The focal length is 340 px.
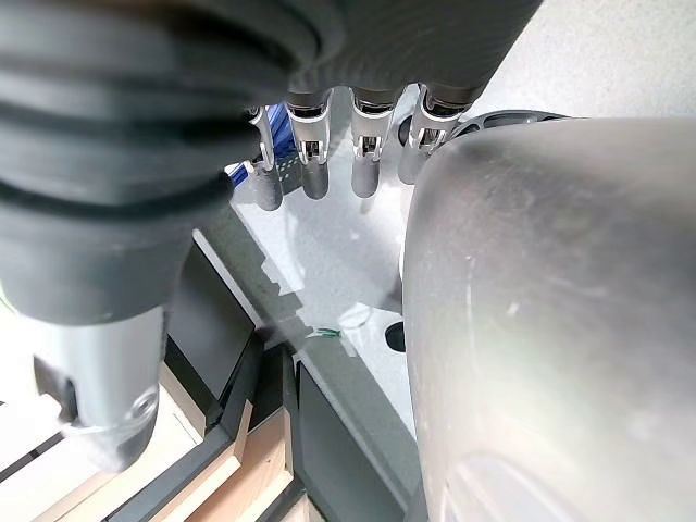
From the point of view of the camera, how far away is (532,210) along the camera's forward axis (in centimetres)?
10.6

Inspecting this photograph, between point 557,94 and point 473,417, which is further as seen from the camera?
point 557,94

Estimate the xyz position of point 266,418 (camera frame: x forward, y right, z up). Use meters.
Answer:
(0.507, -0.095, -0.207)

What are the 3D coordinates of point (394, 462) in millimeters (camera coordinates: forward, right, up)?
(883, 160, -474)

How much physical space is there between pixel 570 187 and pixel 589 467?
0.203ft

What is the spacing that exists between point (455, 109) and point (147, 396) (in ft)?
0.40

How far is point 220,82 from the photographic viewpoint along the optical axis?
0.155 ft

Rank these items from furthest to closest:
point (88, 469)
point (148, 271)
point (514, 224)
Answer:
point (88, 469), point (514, 224), point (148, 271)

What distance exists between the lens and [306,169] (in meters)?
0.16

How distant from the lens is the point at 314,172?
0.519 ft

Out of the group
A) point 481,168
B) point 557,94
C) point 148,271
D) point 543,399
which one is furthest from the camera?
point 557,94

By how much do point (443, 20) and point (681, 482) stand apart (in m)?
0.10

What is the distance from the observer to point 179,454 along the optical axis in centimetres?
33.5

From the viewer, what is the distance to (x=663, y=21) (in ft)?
1.84

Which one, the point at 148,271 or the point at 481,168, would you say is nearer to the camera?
the point at 148,271

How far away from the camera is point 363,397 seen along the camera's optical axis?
827mm

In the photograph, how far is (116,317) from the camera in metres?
0.06

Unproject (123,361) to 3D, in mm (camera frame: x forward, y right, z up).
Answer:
(65, -39, -16)

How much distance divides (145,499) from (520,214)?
1.313ft

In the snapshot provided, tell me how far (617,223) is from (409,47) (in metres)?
0.05

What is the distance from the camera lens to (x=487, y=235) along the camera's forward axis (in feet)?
0.37

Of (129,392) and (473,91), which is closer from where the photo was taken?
(129,392)

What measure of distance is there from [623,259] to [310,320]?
71.9 centimetres
